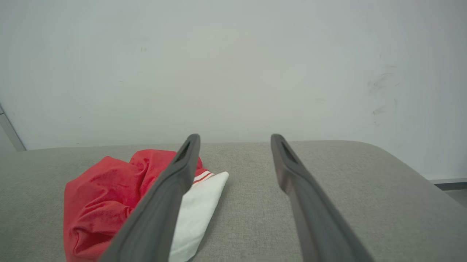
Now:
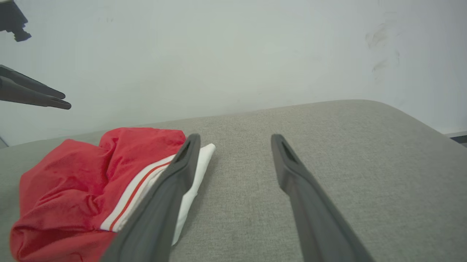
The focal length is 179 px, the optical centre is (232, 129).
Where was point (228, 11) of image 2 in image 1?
[247, 54]
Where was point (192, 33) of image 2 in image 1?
[213, 69]
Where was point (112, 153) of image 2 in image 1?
[145, 172]
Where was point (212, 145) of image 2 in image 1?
[226, 173]
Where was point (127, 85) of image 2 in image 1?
[149, 106]
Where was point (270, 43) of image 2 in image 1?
[281, 83]
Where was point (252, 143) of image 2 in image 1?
[260, 174]
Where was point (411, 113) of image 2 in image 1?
[408, 157]
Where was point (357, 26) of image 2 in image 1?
[359, 76]
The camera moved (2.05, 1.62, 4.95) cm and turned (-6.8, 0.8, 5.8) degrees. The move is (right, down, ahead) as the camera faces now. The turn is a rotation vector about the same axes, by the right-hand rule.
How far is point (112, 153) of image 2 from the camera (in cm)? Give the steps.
Match in image 1: (145, 172)
Lens distortion: small
Without the rotation = (145, 172) rotated by (6.8, -0.8, -5.8) degrees = (148, 159)
Disparity in x = 148 - 112 = 36 px
Pixels from centre = 148 - 232 = -84 px
Depth = (focal length * move right - pixels from centre * move ahead) / disparity = (179 * 2.05 - (-84) * 4.95) / 36 = (366.95 - (-415.8)) / 36 = 782.75 / 36 = 21.7 cm
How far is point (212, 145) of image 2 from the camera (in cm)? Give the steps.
Match in image 1: (226, 173)
Lens distortion: small
Without the rotation = (226, 173) rotated by (6.8, -0.8, -5.8) degrees = (227, 152)
Disparity in x = 227 - 212 = 15 px
Pixels from centre = 227 - 232 = -5 px
Depth = (focal length * move right - pixels from centre * move ahead) / disparity = (179 * 2.05 - (-5) * 4.95) / 15 = (366.95 - (-24.75)) / 15 = 391.7 / 15 = 26.1 cm
